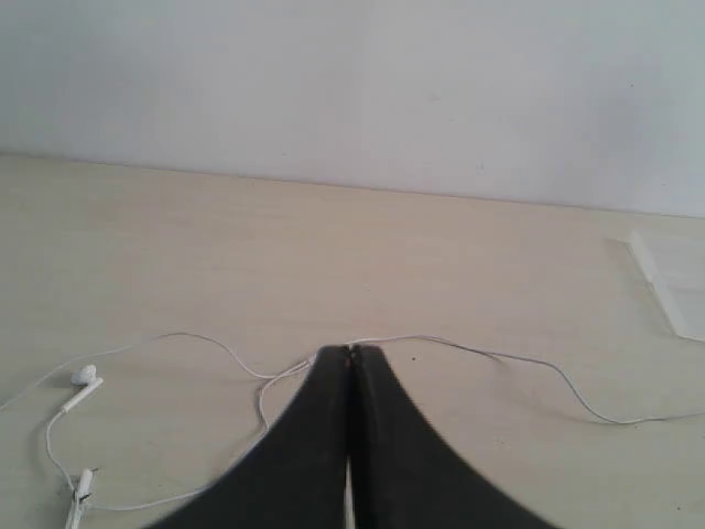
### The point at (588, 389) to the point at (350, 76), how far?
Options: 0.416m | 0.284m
0.416m

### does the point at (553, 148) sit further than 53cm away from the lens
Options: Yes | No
Yes

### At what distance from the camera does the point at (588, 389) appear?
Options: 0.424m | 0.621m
0.424m

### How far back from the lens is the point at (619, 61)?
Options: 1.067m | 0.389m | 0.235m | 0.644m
0.644m

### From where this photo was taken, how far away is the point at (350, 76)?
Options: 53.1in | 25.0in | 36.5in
25.0in

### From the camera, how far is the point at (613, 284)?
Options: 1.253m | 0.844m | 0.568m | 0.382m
0.568m

